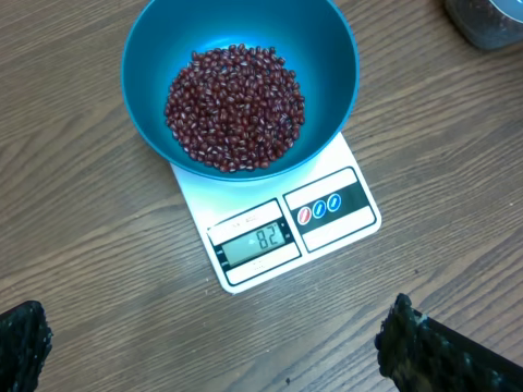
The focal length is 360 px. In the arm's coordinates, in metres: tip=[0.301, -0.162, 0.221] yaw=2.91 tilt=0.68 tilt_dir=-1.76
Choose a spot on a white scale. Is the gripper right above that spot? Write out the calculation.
White scale: pixel (277, 221)
Where the gripper would land: (227, 291)
Gap right in the picture ~ 0.043 m
Gap up in the picture ~ 0.061 m
Picture right, in the arm's axes = (cos(yaw), sin(yaw)) = (cos(2.91), sin(2.91)) = (-0.973, 0.230)
Picture up, in the arm's axes = (-sin(yaw), cos(yaw)) = (-0.230, -0.973)
Move = gap right * picture right + gap up * picture up = 0.043 * (-0.973, 0.230) + 0.061 * (-0.230, -0.973) = (-0.056, -0.049) m
Goal = tip + move = (0.301, -0.162) + (-0.056, -0.049) = (0.245, -0.211) m
Length of the move = sqrt((-0.056)**2 + (-0.049)**2) = 0.074 m
Lined up (within 0.02 m)? 0.074 >= 0.02, so no
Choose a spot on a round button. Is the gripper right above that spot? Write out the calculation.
Round button: pixel (335, 199)
Where the gripper would land: (227, 291)
Gap right in the picture ~ 0.094 m
Gap up in the picture ~ 0.080 m
Picture right, in the arm's axes = (cos(yaw), sin(yaw)) = (cos(2.91), sin(2.91)) = (-0.973, 0.230)
Picture up, in the arm's axes = (-sin(yaw), cos(yaw)) = (-0.230, -0.973)
Move = gap right * picture right + gap up * picture up = 0.094 * (-0.973, 0.230) + 0.080 * (-0.230, -0.973) = (-0.110, -0.056) m
Goal = tip + move = (0.301, -0.162) + (-0.110, -0.056) = (0.191, -0.218) m
Length of the move = sqrt((-0.110)**2 + (-0.056)**2) = 0.123 m
Lined up (within 0.02 m)? 0.123 >= 0.02, so no
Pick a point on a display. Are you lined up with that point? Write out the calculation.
Display: pixel (259, 240)
Where the gripper would land: (227, 291)
Gap right in the picture ~ 0.028 m
Gap up in the picture ~ 0.045 m
Picture right, in the arm's axes = (cos(yaw), sin(yaw)) = (cos(2.91), sin(2.91)) = (-0.973, 0.230)
Picture up, in the arm's axes = (-sin(yaw), cos(yaw)) = (-0.230, -0.973)
Move = gap right * picture right + gap up * picture up = 0.028 * (-0.973, 0.230) + 0.045 * (-0.230, -0.973) = (-0.038, -0.037) m
Goal = tip + move = (0.301, -0.162) + (-0.038, -0.037) = (0.263, -0.199) m
Length of the move = sqrt((-0.038)**2 + (-0.037)**2) = 0.053 m
Lined up (within 0.02 m)? 0.053 >= 0.02, so no
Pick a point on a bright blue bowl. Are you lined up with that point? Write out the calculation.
Bright blue bowl: pixel (180, 26)
Where the gripper would land: (227, 291)
Gap right in the picture ~ -0.039 m
Gap up in the picture ~ 0.215 m
Picture right, in the arm's axes = (cos(yaw), sin(yaw)) = (cos(2.91), sin(2.91)) = (-0.973, 0.230)
Picture up, in the arm's axes = (-sin(yaw), cos(yaw)) = (-0.230, -0.973)
Move = gap right * picture right + gap up * picture up = -0.039 * (-0.973, 0.230) + 0.215 * (-0.230, -0.973) = (-0.012, -0.218) m
Goal = tip + move = (0.301, -0.162) + (-0.012, -0.218) = (0.289, -0.380) m
Length of the move = sqrt((-0.012)**2 + (-0.218)**2) = 0.218 m
Lined up (within 0.02 m)? 0.218 >= 0.02, so no
